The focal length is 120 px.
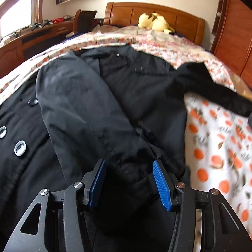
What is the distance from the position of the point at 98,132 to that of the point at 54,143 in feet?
0.207

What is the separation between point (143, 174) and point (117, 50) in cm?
47.3

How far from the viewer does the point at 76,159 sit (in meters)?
0.130

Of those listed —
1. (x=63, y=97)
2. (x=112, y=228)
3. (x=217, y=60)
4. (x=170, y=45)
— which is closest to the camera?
(x=112, y=228)

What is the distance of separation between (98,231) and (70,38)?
1.290 meters

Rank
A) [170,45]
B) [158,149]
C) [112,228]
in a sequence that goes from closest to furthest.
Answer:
1. [112,228]
2. [158,149]
3. [170,45]

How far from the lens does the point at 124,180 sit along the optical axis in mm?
126

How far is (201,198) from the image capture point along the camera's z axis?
0.060 m

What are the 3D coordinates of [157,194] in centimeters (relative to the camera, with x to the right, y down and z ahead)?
(3.5, 7.8, 11.7)

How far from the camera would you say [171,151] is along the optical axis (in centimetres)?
16.1

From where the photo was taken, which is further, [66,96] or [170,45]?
[170,45]

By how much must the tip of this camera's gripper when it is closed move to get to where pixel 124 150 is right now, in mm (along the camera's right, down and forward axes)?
(-8, -14, 17)

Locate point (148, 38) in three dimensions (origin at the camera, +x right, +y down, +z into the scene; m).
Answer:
(0.198, -0.811, 0.874)

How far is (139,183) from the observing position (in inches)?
4.91

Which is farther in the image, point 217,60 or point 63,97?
point 217,60

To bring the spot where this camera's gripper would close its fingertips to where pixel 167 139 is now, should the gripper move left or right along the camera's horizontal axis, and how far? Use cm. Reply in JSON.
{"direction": "right", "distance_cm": 5.8}

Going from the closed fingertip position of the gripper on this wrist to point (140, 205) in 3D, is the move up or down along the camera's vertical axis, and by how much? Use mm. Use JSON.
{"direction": "down", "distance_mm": 41}

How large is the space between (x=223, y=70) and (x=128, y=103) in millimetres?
626

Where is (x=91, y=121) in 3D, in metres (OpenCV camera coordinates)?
(-0.050, -0.007, 0.169)

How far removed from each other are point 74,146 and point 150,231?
137 millimetres

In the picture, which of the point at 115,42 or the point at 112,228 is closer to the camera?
the point at 112,228

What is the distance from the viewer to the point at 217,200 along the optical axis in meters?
0.050

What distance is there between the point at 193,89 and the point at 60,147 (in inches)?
12.78

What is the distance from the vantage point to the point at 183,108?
23.0cm

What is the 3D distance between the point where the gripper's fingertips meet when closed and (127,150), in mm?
23

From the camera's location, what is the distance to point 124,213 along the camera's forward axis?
0.100 meters

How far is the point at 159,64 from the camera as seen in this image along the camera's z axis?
0.346m
